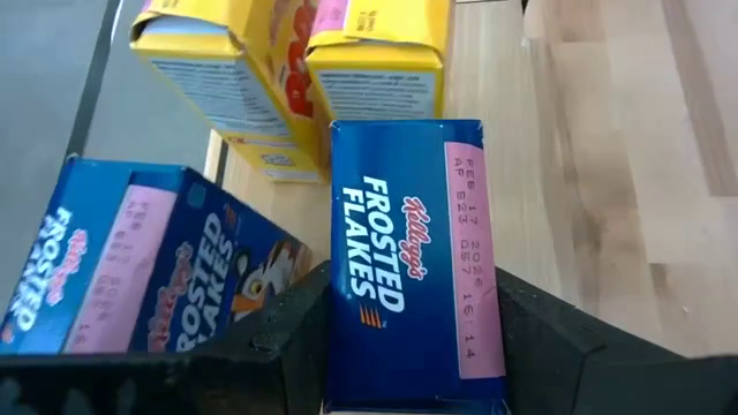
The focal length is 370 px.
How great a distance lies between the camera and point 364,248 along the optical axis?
0.086 m

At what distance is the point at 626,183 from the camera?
9.83 inches

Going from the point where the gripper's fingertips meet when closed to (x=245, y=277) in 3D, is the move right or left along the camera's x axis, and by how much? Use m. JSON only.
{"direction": "left", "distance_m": 0.059}

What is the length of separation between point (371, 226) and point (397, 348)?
0.028 metres

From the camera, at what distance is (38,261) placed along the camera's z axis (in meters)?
0.097

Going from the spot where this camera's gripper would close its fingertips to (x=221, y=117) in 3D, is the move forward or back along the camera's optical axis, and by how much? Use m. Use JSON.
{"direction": "forward", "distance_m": 0.047}

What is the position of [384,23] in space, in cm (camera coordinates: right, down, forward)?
(0.4, -5.4, 10.6)

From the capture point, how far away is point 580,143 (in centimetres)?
26.2

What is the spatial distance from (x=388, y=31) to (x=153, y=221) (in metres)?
0.083

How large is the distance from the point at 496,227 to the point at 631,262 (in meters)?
0.101

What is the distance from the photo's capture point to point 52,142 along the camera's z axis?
1373 mm

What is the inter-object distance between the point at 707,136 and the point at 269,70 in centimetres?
29.1

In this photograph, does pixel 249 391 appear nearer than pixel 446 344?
Yes

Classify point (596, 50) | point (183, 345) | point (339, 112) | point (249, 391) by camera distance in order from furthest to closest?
point (596, 50)
point (339, 112)
point (183, 345)
point (249, 391)

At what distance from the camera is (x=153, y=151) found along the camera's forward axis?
129.9cm

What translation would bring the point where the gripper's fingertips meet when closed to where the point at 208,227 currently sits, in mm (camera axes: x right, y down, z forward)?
(-62, -14, 8)

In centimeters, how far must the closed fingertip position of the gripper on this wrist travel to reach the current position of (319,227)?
11.9

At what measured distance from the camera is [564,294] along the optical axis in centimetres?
23.5

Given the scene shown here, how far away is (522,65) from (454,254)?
0.654 feet

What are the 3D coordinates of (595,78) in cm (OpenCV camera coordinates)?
(16.6, -9.8, 27.5)

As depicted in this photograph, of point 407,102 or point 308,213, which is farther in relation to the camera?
point 308,213

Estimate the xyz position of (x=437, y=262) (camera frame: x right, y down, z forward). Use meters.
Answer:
(0.015, 0.011, 0.084)

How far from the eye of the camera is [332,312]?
0.085 meters

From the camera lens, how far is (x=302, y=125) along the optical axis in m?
0.172

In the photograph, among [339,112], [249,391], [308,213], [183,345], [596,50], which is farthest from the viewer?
[596,50]

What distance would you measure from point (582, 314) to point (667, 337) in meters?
0.208

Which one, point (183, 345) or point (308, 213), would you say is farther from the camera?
point (308, 213)
